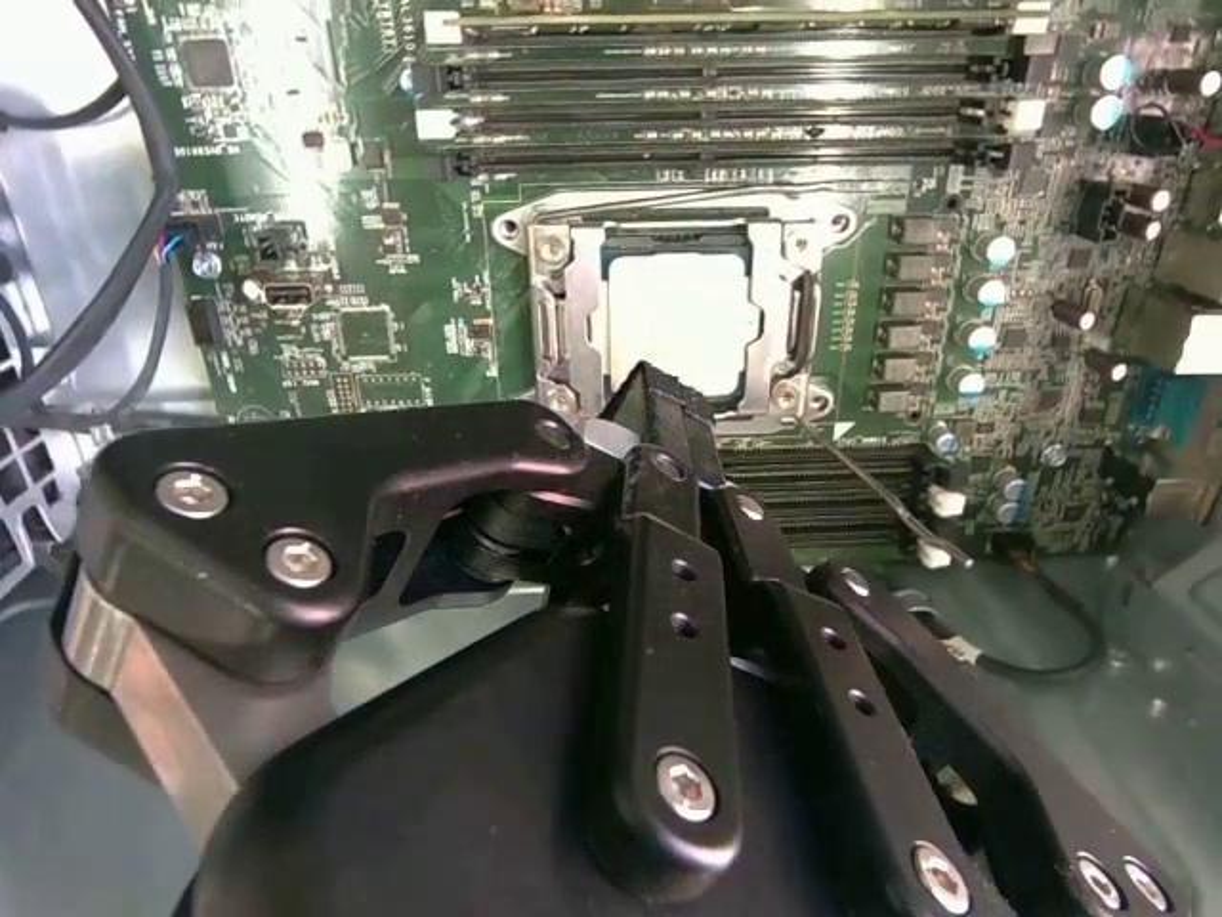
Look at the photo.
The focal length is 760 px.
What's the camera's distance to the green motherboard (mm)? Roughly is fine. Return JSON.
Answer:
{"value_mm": 216}
